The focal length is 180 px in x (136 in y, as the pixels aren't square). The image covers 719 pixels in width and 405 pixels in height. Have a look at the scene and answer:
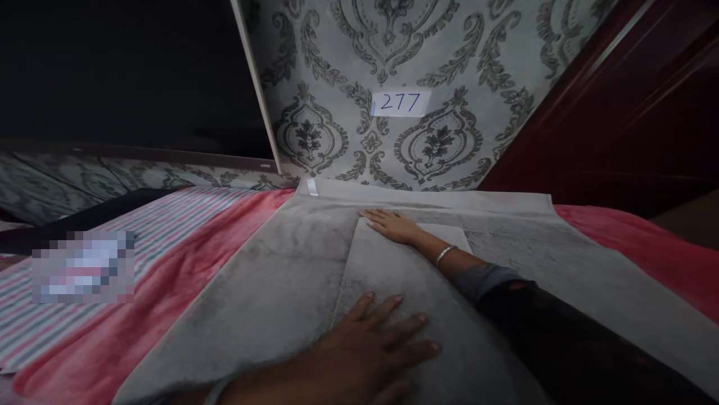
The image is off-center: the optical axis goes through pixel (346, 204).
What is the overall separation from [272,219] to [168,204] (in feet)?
1.203

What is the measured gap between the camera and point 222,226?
432mm

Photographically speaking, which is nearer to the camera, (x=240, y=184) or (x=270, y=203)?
(x=270, y=203)

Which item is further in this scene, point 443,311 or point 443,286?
point 443,286

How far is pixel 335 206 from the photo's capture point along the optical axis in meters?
0.524

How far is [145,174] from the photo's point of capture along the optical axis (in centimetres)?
68.0

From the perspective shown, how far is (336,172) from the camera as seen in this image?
582 mm

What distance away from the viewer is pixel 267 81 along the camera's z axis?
412 mm

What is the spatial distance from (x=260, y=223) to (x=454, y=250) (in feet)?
1.415

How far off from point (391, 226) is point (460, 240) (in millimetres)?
157

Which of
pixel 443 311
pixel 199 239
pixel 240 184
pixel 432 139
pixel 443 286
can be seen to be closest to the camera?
pixel 443 311

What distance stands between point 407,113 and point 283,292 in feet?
1.814

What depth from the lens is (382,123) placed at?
1.492 feet

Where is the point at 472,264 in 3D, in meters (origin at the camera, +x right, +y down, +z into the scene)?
(0.193, 0.123, 0.276)

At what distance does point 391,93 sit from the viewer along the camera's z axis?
1.331 ft

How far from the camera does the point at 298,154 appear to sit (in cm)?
54.3

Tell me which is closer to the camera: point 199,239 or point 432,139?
point 199,239

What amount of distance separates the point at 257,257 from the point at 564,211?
0.862 m

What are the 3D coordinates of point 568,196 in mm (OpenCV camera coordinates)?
(667, -25, 545)

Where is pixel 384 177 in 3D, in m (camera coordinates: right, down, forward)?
(0.121, -0.105, 0.576)

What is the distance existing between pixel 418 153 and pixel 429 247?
341mm

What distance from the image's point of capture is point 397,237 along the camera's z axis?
382mm

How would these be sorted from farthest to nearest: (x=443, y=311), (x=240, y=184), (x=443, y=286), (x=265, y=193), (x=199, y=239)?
(x=240, y=184) > (x=265, y=193) > (x=199, y=239) > (x=443, y=286) > (x=443, y=311)
